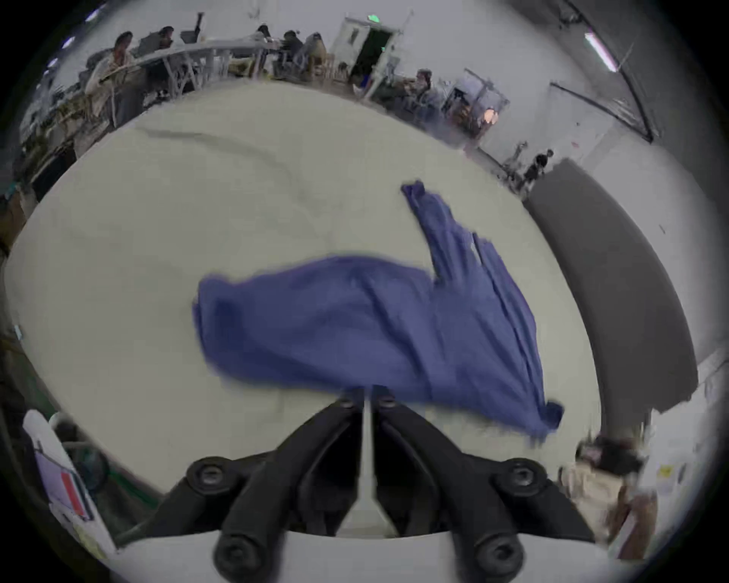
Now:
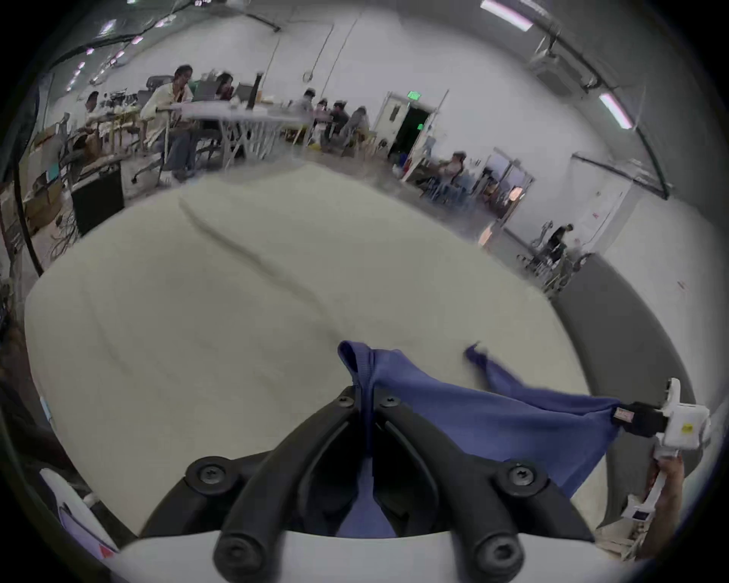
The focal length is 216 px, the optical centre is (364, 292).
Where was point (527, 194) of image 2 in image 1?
[501, 116]
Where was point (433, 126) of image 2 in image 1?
[396, 46]
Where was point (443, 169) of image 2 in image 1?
[408, 86]
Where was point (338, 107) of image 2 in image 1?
[290, 36]
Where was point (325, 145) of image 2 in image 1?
[279, 74]
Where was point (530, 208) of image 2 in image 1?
[505, 130]
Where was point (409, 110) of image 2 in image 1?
[370, 33]
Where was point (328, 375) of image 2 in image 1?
[267, 204]
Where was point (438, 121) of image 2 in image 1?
[401, 41]
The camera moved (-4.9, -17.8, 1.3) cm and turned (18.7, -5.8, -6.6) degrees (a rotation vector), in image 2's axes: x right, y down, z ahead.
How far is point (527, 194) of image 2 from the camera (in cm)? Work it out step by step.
In image 1: (501, 116)
Lens distortion: too large to triangulate
Depth ≈ 515.3 cm
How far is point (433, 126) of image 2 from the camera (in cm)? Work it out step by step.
In image 1: (396, 46)
Lens distortion: too large to triangulate
Depth ≈ 485.6 cm
